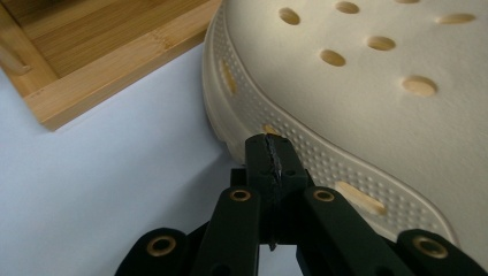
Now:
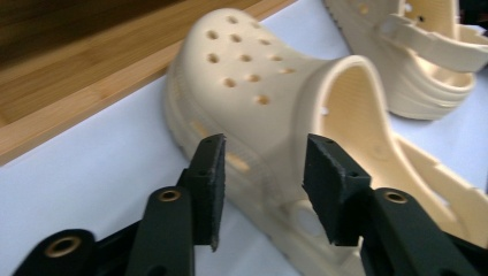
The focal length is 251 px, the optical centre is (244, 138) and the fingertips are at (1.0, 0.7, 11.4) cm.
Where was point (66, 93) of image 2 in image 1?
[123, 42]
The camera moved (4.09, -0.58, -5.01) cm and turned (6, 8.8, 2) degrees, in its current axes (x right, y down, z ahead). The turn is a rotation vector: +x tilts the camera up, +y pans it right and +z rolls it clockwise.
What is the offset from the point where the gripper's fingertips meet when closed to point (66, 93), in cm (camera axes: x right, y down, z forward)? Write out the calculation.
In image 1: (123, 42)
Lens distortion: small
Without the rotation = (123, 42) rotated by (-6, -8.8, -2) degrees = (74, 69)
Disparity in y = 69 - 93 = -24 px
Pixels from centre = 69 - 138 = -69 px
Depth = (focal length * move down - pixels from centre * move ahead) / disparity = (251 * (-0.58) - (-69) * (-5.01)) / (-24) = (-145.58 - 345.69) / (-24) = -491.27 / (-24) = 20.5 cm
Right of the camera: about -14.7 cm
Down from the camera: about -3.7 cm
From the fingertips = (right, down, depth) - fingertips = (-14.7, -3.7, 20.5) - (1.0, 0.7, 11.4) = (-15.7, -4.4, 9.1) cm
Between the fingers? no
